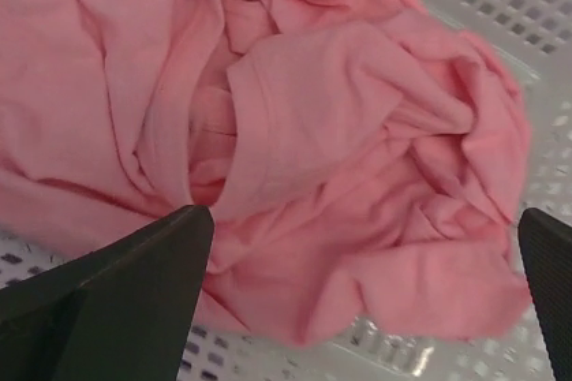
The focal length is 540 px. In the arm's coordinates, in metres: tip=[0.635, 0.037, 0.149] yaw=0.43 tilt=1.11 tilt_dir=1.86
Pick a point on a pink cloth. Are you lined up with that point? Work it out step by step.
Pink cloth: pixel (163, 44)
Where the gripper would land if lowered vertically: (301, 241)
Offset right in the picture ≈ -0.067 m
Offset up in the picture ≈ 0.085 m
Picture right, in the arm's axes = (cos(yaw), sin(yaw)) = (cos(0.43), sin(0.43)) = (0.909, 0.417)
Picture up, in the arm's axes = (-sin(yaw), cos(yaw)) = (-0.417, 0.909)
Move = offset right * picture right + offset up * picture up = -0.067 * (0.909, 0.417) + 0.085 * (-0.417, 0.909) = (-0.096, 0.049) m
New position = tip + move = (0.635, 0.037) + (-0.096, 0.049) = (0.539, 0.086) m
Distance to move = sqrt((-0.096)^2 + 0.049^2) = 0.108 m
Lined up (within 0.02 m)? 0.108 >= 0.02, so no
